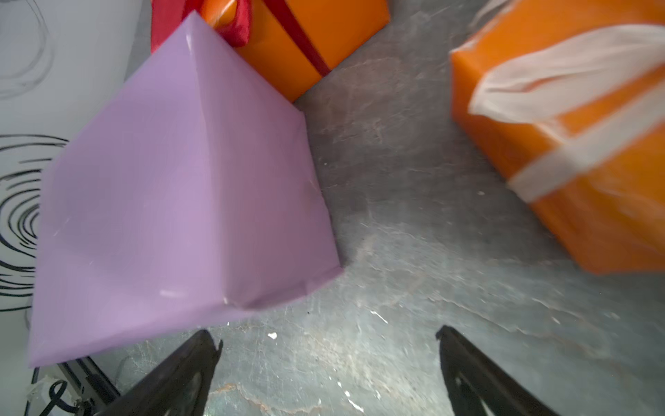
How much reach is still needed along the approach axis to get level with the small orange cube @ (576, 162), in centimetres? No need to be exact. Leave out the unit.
3
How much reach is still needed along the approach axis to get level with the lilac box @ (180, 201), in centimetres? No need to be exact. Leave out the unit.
5
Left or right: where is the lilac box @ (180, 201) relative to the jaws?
left
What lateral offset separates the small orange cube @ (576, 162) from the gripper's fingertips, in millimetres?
right by 104
